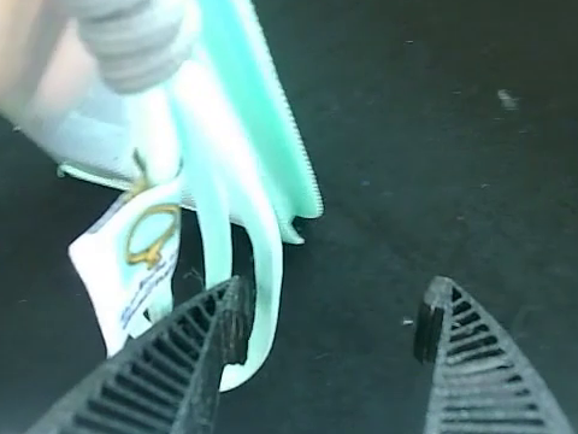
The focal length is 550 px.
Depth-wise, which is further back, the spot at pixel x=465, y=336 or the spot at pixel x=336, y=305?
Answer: the spot at pixel x=336, y=305
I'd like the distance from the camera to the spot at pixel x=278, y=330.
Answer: 7.9 inches
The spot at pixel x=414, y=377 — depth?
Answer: 7.3 inches
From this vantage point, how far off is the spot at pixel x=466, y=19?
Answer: 11.4 inches
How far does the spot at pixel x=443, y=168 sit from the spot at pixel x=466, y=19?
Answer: 4.0 inches
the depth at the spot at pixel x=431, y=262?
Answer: 8.3 inches
